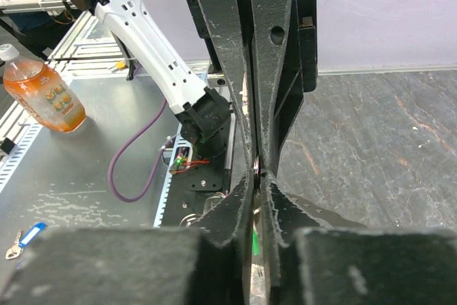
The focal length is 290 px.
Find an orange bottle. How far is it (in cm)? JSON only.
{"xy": [34, 84], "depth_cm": 56.3}
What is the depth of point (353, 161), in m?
0.57
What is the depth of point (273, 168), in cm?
15.7
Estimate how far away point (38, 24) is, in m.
1.27
